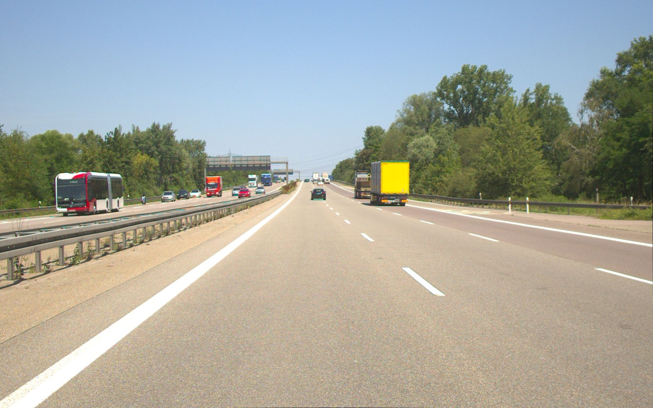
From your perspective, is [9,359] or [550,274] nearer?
[9,359]

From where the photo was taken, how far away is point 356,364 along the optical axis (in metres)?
10.3

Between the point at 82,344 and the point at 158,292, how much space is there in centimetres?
574

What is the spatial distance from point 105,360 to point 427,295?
294 inches

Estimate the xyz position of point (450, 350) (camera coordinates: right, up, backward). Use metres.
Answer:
(1.20, -1.43, -11.12)

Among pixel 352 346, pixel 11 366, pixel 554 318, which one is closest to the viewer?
pixel 11 366

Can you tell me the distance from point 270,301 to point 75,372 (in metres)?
6.14

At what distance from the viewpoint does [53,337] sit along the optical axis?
39.3 ft

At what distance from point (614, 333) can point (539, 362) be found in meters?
2.59

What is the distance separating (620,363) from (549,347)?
1186 millimetres

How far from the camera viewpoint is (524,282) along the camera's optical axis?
19.4 m

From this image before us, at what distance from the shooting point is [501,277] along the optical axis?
20530 mm

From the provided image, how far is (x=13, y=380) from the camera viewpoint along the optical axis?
30.3 feet

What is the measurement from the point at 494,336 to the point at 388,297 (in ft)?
14.7

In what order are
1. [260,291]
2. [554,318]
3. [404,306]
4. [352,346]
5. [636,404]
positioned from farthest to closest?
[260,291], [404,306], [554,318], [352,346], [636,404]

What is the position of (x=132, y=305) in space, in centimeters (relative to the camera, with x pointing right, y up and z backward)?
(-252, -138, -1525)

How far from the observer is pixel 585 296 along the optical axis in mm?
16958

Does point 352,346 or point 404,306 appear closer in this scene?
point 352,346

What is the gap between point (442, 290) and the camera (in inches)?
697

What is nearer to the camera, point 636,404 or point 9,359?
point 636,404

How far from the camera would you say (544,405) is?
328 inches

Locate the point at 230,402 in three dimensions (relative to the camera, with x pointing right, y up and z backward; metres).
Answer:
(-0.67, -1.43, -8.28)

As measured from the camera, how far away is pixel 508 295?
17.0 meters
